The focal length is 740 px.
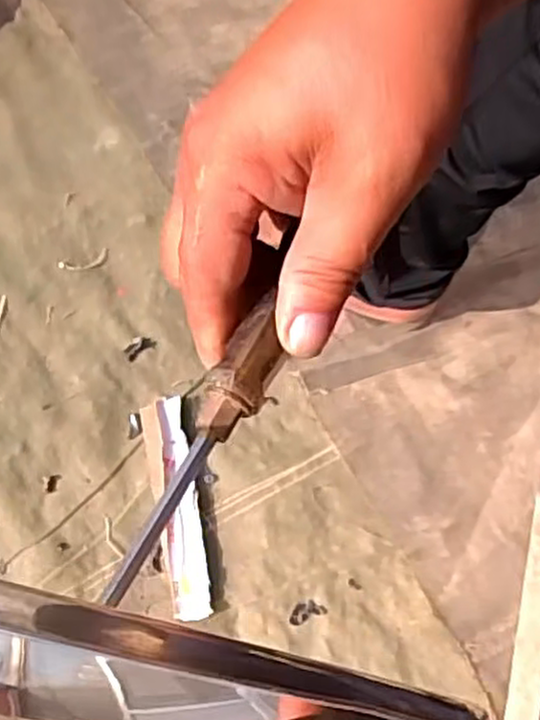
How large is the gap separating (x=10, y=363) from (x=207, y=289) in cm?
48.6

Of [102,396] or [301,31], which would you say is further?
[102,396]

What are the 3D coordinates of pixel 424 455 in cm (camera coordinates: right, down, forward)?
(14.3, 9.6, 73.7)

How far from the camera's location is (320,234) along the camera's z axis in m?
0.245

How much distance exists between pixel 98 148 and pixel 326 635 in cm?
52.9

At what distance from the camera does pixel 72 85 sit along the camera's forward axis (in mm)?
777

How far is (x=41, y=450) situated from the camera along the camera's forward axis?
664mm

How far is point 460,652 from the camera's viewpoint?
671 millimetres

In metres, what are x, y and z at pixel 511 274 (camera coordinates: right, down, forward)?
(0.230, -0.076, 0.799)

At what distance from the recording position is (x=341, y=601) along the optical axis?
0.679 meters

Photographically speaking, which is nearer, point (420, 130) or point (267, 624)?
point (420, 130)

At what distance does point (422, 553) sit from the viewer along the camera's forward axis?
691 mm

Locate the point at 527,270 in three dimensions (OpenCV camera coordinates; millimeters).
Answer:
(244, -79, 802)

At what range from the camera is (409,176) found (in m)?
0.237

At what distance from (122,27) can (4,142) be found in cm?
17.9

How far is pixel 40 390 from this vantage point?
680 millimetres

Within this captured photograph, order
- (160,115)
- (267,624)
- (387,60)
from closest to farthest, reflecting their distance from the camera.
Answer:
(387,60)
(267,624)
(160,115)

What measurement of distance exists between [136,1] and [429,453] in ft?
1.834

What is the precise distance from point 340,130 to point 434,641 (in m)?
0.562

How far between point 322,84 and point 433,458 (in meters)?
0.555

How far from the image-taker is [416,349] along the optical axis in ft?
2.502

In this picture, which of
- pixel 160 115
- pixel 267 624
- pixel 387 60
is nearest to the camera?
pixel 387 60
